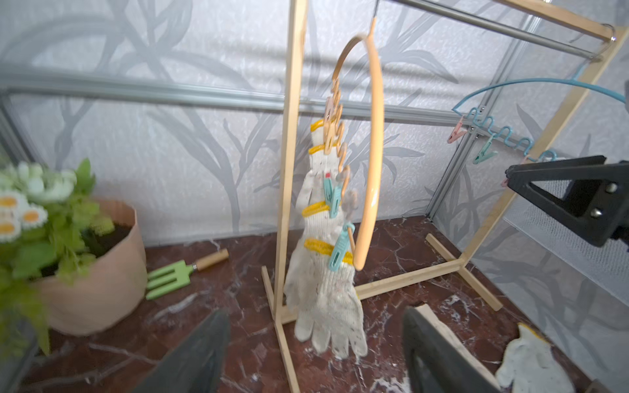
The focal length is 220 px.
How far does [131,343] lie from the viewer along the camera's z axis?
424 millimetres

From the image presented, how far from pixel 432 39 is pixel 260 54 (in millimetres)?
459

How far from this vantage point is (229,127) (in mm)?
545

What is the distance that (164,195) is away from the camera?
1.917 feet

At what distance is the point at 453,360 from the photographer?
65mm

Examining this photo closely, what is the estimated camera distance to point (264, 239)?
2.251 ft

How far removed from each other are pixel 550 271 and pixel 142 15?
1128mm

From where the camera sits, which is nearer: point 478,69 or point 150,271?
point 150,271

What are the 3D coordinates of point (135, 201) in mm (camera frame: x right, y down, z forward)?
(-459, 15, 567)

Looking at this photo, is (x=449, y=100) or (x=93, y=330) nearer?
(x=93, y=330)

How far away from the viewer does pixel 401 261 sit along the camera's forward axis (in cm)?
70.9

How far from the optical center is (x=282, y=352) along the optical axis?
43.5 centimetres

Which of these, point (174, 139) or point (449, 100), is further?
point (449, 100)

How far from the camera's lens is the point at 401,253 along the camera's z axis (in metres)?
0.733

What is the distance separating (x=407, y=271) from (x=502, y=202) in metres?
0.304

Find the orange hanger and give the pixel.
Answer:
[378,143]

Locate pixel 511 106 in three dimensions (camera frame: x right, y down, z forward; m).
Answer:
(0.624, -0.263, 0.691)

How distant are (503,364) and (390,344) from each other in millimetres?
260
